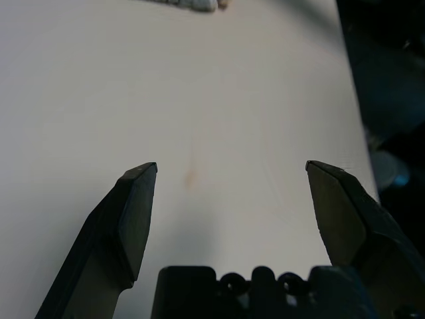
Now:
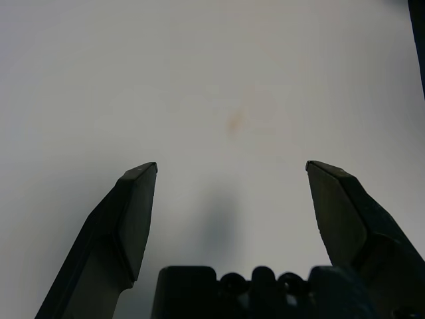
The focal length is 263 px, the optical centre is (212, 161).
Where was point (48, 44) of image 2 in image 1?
out of view
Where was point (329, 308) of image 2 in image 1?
on the gripper
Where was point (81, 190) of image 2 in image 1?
[32, 234]
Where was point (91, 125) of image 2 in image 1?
[45, 162]
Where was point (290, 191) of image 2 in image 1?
[252, 218]
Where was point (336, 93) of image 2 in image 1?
[291, 120]
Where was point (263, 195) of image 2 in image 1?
[225, 225]
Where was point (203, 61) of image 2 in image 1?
[162, 93]
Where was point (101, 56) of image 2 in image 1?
[56, 90]
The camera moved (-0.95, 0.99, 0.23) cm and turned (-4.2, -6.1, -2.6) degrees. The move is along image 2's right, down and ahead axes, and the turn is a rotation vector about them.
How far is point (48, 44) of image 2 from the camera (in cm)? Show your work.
Same point in image 1: out of view, so can't triangulate
Estimated depth ≈ 23.7 cm
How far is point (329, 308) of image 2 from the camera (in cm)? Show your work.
Same point in image 1: it moves with the camera, so can't triangulate
Estimated depth ≈ 5.4 cm
